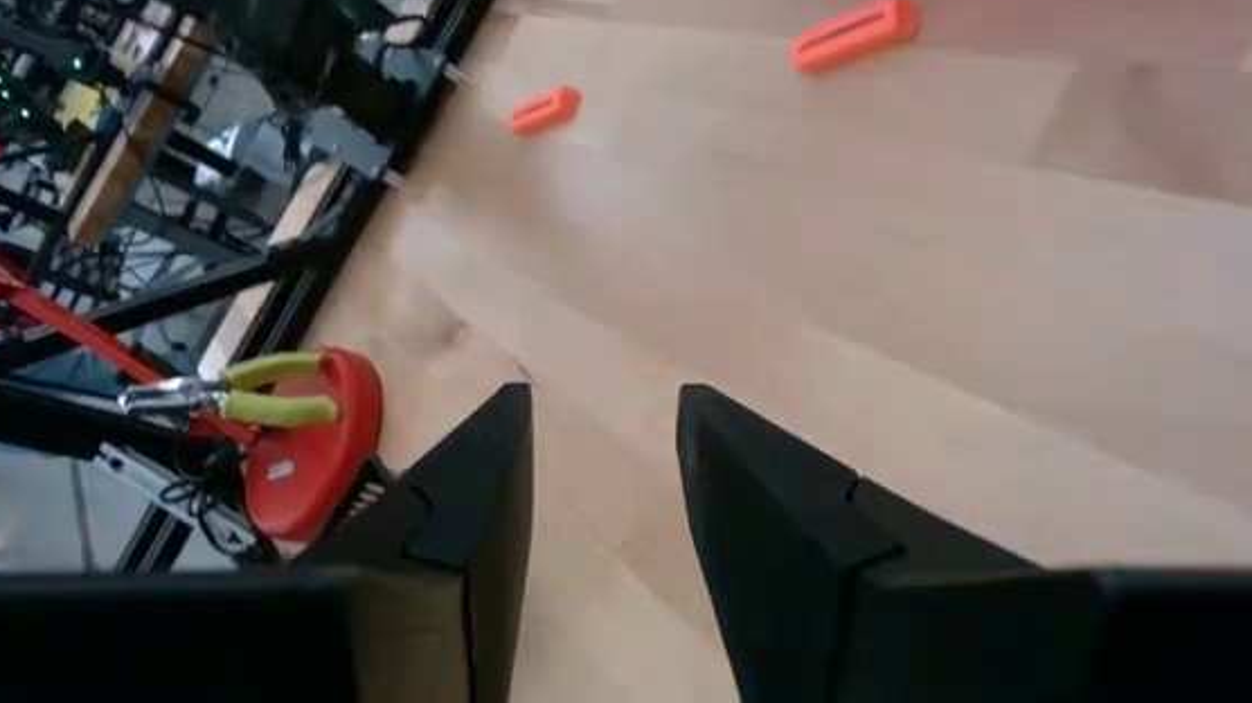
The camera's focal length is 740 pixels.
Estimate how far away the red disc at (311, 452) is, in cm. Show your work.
Real span ≈ 14.3 cm
Edge pixels: (275, 538), (354, 353)
Apparent span = √((354 - 275)² + (538 - 353)²) = 201 px
Distance = focal length · real span / apparent span = 740 · 14.3 / 201 = 52.6 cm
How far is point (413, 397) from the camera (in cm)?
51.5
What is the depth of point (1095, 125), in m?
0.278
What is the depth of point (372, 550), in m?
0.060
